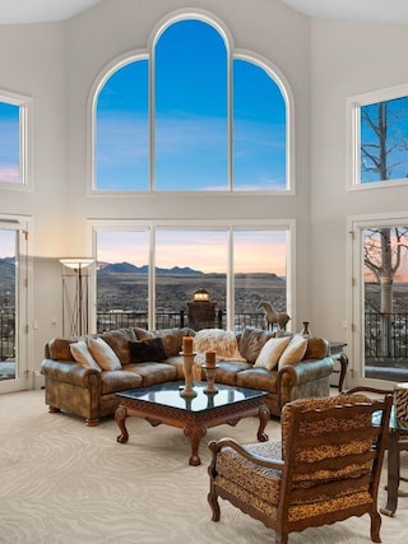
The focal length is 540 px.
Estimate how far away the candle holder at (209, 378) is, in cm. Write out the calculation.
Endpoints: (210, 366), (210, 395)
True span ≈ 29.9 cm
Apparent span = 395 − 366 = 29 px
Distance from the camera = focal length × true span ÷ apparent span = 540 × 29.9 ÷ 29 = 556.8 cm
